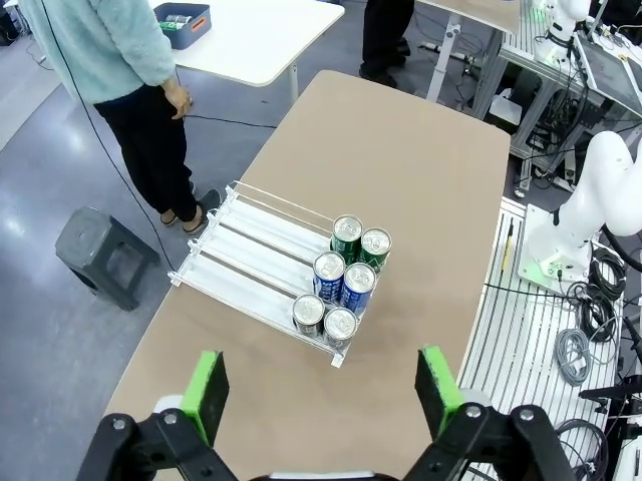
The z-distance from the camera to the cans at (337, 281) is 57.9cm.
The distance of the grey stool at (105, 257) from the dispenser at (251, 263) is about 95.7cm.
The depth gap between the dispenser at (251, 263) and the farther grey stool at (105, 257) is 59.0cm.
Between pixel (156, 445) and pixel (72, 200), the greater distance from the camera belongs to pixel (72, 200).
